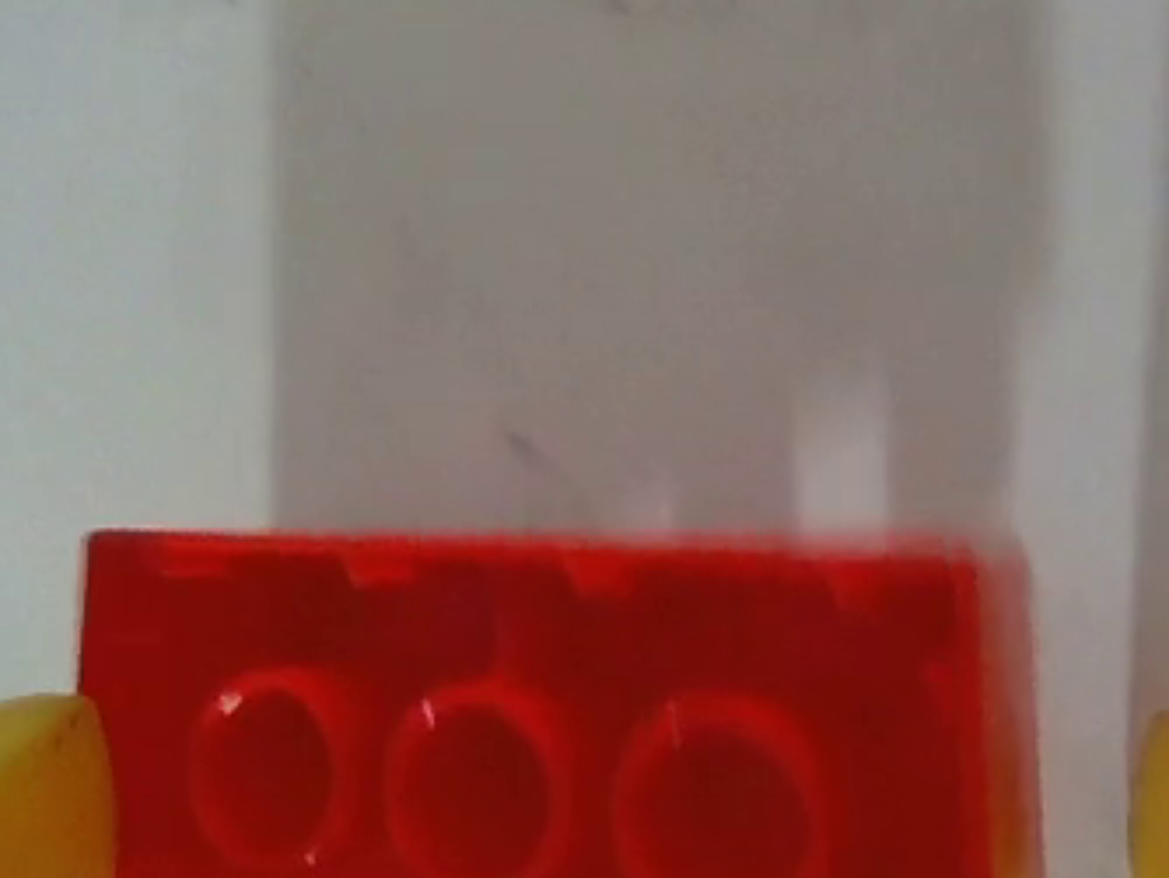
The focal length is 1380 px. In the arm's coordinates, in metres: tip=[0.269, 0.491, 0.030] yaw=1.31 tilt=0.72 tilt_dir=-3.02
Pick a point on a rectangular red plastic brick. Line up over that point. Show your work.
Rectangular red plastic brick: at (470, 802)
Spot straight below the gripper: (624, 777)
Offset right in the image ≈ -0.008 m
Offset up in the image ≈ -0.001 m
Image right, in the arm's axes = (cos(yaw), sin(yaw)) = (cos(1.31), sin(1.31)) = (0.258, 0.966)
Image up, in the arm's axes = (-sin(yaw), cos(yaw)) = (-0.966, 0.258)
Move = offset right * image right + offset up * image up = -0.008 * (0.258, 0.966) + (-0.001) * (-0.966, 0.258) = (-0.001, -0.008) m
New position = tip + move = (0.269, 0.491) + (-0.001, -0.008) = (0.268, 0.483) m
Length of the move = sqrt((-0.001)^2 + (-0.008)^2) = 0.008 m
Lined up before the move (within 0.02 m)? 0.008 < 0.02, so yes
